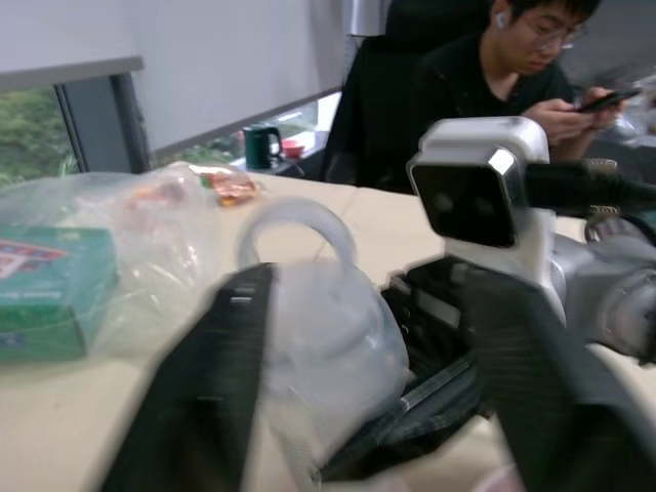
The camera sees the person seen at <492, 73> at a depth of 91.8 centimetres.
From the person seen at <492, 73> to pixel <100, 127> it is 90.7 centimetres.
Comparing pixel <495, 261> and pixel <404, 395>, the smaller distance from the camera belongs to pixel <404, 395>.
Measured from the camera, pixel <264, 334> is 9.5 centimetres away.
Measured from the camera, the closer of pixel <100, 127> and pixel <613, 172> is pixel <613, 172>.
